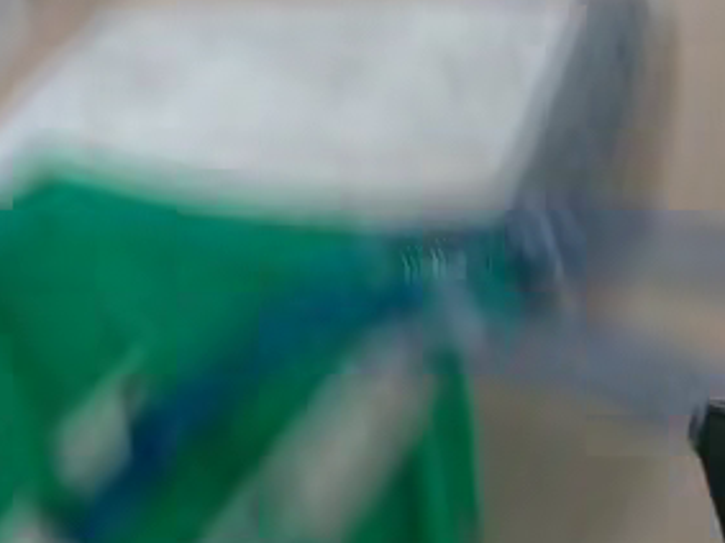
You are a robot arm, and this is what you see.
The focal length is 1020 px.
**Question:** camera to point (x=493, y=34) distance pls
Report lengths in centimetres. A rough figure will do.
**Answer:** 41 centimetres.

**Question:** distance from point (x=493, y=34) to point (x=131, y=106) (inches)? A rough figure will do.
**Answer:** 6 inches.

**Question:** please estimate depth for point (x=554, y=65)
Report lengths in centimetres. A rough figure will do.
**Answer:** 39 centimetres.

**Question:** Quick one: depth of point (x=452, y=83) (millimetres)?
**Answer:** 388 millimetres.

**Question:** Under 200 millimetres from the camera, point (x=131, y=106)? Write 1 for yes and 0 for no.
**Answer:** 0

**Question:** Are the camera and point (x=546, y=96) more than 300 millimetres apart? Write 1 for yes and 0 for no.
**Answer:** 1

